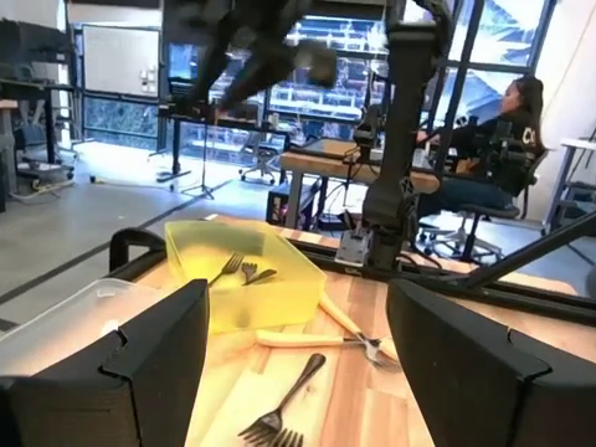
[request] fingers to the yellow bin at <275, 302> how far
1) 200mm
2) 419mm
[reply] 2) 419mm
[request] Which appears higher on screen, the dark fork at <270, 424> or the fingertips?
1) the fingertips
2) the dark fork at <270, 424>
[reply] 1) the fingertips
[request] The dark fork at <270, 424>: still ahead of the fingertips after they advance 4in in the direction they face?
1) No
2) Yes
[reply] 2) Yes
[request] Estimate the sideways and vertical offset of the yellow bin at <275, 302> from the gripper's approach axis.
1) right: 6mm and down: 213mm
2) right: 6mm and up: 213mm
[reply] 1) right: 6mm and down: 213mm
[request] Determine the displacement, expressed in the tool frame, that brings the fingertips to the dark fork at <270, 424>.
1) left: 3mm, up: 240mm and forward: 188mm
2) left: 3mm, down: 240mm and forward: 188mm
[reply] 2) left: 3mm, down: 240mm and forward: 188mm
